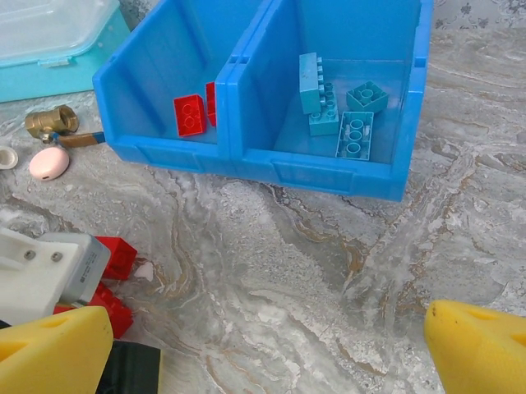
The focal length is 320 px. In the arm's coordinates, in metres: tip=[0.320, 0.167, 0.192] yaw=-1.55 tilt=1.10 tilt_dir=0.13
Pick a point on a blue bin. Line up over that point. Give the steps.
Blue bin: at (329, 176)
Spot straight below the gripper: (318, 387)
Error right in the image ≈ 0.030 m
Error up in the image ≈ 0.151 m
Image right, in the arm's axes = (cos(yaw), sin(yaw)) = (cos(-1.55), sin(-1.55)) = (0.021, -1.000)
Image up, in the arm's axes = (-sin(yaw), cos(yaw)) = (1.000, 0.021)
Move = error right × image right + error up × image up = 0.030 × (0.021, -1.000) + 0.151 × (1.000, 0.021) = (0.152, -0.027) m
New position = tip + move = (0.320, 0.167) + (0.152, -0.027) = (0.472, 0.140) m
Distance to move = √(0.152² + (-0.027)²) = 0.154 m
Lined up before moving (within 0.02 m)? 0.154 ≥ 0.02, so no
